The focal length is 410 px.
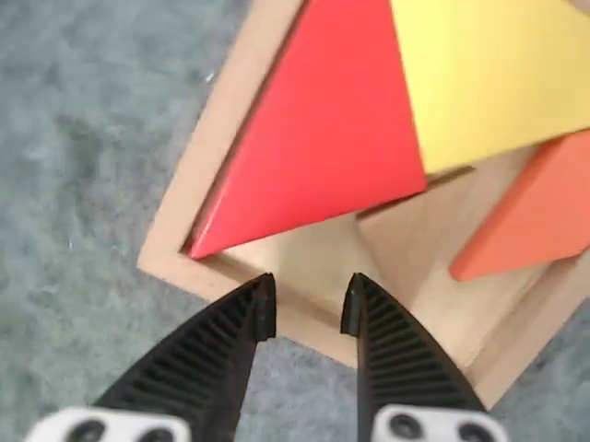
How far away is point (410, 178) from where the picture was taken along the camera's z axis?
0.110 m

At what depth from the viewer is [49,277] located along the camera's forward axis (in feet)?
0.419

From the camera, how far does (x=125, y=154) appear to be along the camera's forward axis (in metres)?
0.117

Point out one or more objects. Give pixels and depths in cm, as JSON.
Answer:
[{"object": "wooden tray", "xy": [194, 184], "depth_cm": 11.1}, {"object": "red triangle", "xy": [323, 138], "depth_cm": 10.7}]

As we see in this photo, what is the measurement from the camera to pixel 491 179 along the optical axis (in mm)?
117

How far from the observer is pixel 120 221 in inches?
4.84

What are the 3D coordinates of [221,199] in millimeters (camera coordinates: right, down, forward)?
(-22, -6, 111)

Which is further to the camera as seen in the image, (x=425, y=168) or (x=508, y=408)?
(x=508, y=408)

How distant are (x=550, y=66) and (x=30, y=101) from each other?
135 millimetres

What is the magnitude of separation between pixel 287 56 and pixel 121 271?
0.080 m

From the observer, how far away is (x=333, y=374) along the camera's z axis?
0.461 feet

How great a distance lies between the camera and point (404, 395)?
82 mm

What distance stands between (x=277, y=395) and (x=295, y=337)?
0.031 meters

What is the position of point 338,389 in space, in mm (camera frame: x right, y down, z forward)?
(12, 58, 142)

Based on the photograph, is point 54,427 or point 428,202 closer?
point 54,427

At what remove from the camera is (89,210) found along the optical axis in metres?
0.122

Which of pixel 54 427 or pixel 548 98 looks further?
pixel 548 98

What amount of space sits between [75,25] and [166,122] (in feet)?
0.106
